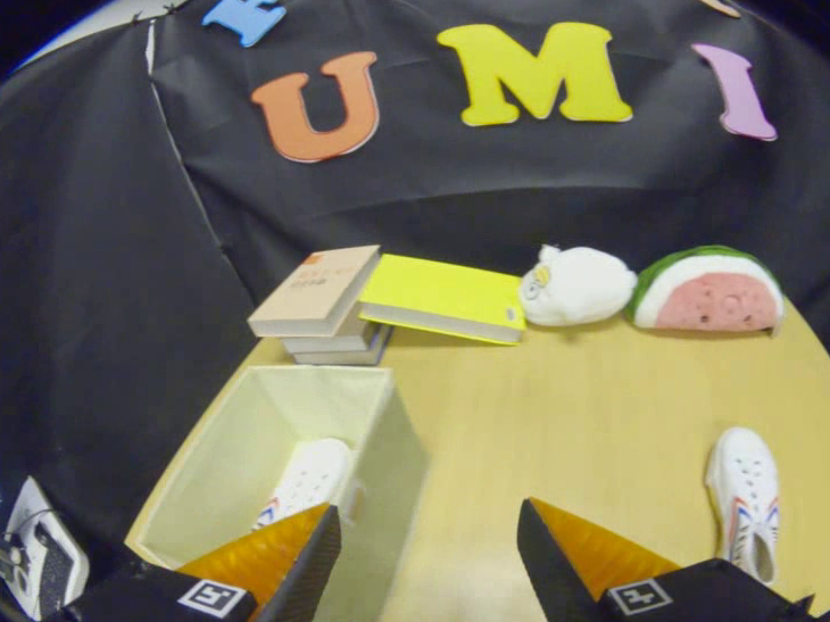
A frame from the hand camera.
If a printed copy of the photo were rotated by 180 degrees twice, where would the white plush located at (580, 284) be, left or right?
right

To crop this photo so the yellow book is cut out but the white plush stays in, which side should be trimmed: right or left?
left

